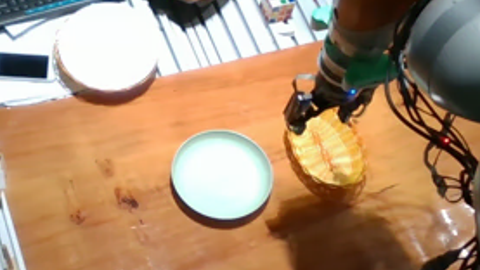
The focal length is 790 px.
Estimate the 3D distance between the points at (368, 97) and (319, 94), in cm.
10.4
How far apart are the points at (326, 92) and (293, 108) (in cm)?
6.4
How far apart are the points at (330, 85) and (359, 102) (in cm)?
12.8
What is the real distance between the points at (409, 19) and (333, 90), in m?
0.201
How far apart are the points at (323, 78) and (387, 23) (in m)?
0.192
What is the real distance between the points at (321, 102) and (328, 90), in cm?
4.6
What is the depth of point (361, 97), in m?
1.306
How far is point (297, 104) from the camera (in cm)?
123.9
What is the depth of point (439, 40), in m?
0.852
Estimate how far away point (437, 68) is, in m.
0.853
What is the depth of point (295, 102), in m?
1.243
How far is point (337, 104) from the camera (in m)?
1.273
